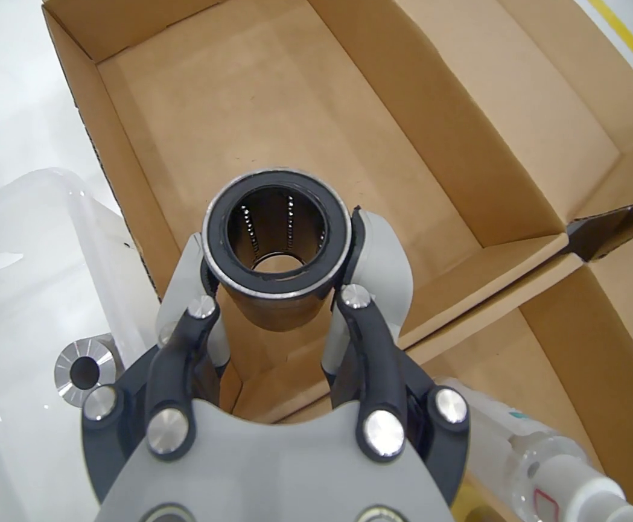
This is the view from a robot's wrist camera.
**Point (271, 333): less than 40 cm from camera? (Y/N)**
Y

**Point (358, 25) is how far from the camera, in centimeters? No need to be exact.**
It's roughly 20 cm from the lens.

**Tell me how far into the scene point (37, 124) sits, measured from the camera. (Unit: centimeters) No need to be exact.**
21 cm, roughly.

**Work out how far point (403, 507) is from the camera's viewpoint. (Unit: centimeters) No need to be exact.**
5 cm, roughly.

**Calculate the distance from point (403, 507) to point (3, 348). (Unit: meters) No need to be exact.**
It comes to 0.29 m.

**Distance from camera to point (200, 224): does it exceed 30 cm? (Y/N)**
N

